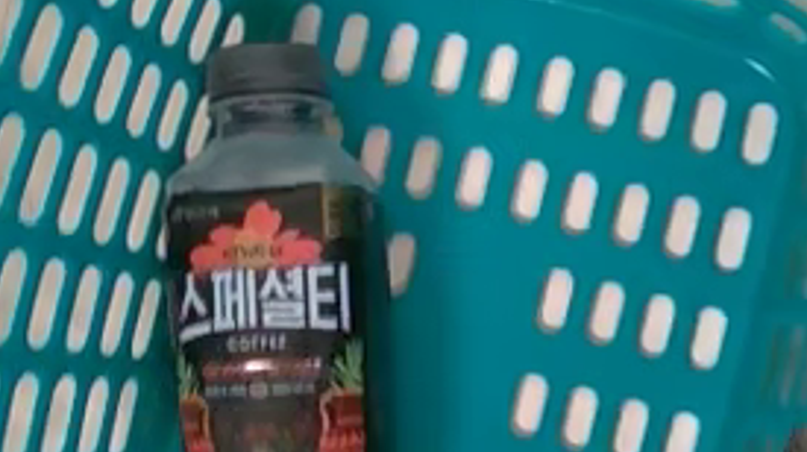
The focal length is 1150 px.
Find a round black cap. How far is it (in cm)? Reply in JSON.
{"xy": [256, 68], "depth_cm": 35.9}
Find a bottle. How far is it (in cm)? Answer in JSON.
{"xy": [271, 218], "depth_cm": 34.4}
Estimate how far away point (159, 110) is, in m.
0.36
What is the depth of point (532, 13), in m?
0.40
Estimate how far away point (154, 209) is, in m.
0.37
